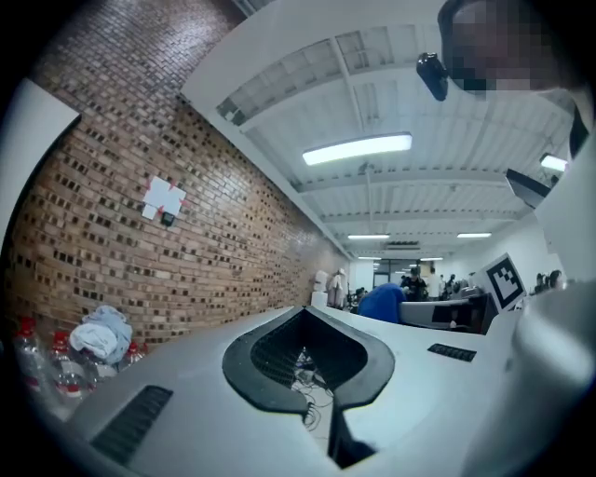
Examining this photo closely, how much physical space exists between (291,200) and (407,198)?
94.19 inches

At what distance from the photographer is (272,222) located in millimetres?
2018

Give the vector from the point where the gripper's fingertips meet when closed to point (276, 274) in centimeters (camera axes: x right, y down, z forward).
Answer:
(-40.9, 50.8, 195.3)

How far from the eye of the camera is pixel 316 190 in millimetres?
2555

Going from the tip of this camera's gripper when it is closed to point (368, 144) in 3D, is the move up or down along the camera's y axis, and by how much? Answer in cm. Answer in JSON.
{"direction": "up", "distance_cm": 97.5}

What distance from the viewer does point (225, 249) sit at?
1341 mm

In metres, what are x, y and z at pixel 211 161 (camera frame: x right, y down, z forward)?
(-0.899, -0.747, 1.159)

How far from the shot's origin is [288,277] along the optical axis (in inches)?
92.46

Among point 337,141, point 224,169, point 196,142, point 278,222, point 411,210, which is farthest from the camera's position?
point 411,210

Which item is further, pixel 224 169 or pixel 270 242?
pixel 270 242

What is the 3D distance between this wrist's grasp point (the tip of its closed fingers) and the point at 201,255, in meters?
1.364

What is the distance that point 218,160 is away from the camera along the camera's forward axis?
122.4 cm

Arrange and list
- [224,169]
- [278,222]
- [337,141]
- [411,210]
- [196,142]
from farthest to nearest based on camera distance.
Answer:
[411,210]
[278,222]
[337,141]
[224,169]
[196,142]

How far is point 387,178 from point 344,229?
2512 mm

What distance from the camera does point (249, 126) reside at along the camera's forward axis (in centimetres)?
135.9

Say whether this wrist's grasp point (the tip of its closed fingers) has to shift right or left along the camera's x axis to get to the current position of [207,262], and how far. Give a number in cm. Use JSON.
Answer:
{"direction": "left", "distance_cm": 89.3}

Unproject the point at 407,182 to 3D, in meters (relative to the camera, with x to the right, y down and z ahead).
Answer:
(1.648, -0.869, 1.852)

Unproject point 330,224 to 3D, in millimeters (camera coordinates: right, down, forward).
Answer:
(786, -376, 4016)

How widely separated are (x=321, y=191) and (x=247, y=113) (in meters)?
1.731

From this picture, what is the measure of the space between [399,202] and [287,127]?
2.687 metres

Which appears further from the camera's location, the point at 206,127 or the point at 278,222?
the point at 278,222

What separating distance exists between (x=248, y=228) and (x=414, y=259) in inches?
179.55

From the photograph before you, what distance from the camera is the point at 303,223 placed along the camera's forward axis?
9.441 feet

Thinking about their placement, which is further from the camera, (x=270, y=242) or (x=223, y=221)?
(x=270, y=242)

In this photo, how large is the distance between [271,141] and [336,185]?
4.238 ft

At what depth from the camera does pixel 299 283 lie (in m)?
2.680

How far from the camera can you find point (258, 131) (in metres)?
1.600
